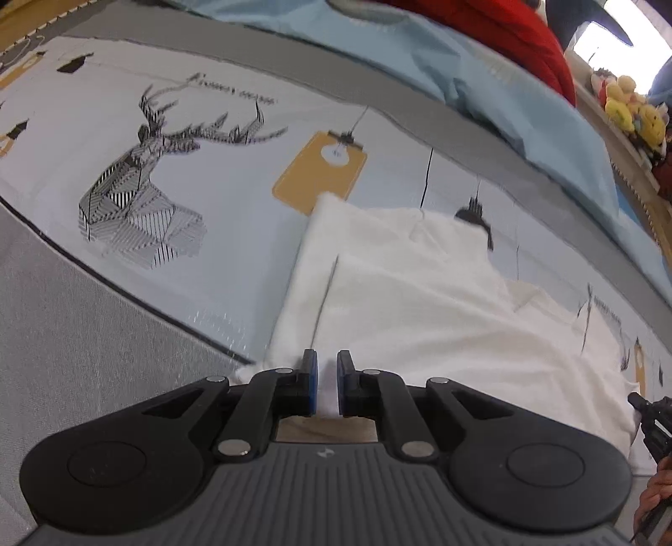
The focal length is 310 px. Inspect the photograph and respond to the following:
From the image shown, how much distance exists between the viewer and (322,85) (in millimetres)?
360

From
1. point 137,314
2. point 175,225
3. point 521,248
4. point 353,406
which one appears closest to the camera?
point 353,406

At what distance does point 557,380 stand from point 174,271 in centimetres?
36.0

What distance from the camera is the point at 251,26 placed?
415 millimetres

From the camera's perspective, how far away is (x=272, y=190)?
0.258m

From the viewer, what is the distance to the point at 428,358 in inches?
7.98

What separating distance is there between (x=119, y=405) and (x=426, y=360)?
20.5cm

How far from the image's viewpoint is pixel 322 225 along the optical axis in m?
0.220

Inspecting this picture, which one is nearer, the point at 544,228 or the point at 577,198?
the point at 544,228

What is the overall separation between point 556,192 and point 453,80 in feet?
0.883

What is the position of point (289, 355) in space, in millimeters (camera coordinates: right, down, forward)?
(-22, 43, 179)

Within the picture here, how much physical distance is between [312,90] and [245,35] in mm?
212

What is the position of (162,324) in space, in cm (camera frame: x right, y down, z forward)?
(-10.9, 2.9, 18.6)

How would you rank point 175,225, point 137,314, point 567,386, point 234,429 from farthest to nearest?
point 567,386 > point 175,225 > point 137,314 > point 234,429

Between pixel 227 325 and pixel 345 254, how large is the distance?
9.2 centimetres

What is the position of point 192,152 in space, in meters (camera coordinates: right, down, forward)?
(-0.125, -0.119, 0.253)

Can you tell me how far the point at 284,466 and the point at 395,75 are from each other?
1.809 ft

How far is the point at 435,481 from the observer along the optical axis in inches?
1.95

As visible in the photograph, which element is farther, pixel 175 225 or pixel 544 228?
pixel 544 228

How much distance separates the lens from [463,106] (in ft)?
1.432

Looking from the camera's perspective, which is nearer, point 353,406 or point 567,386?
point 353,406

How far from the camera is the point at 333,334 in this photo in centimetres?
18.9

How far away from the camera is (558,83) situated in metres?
0.390
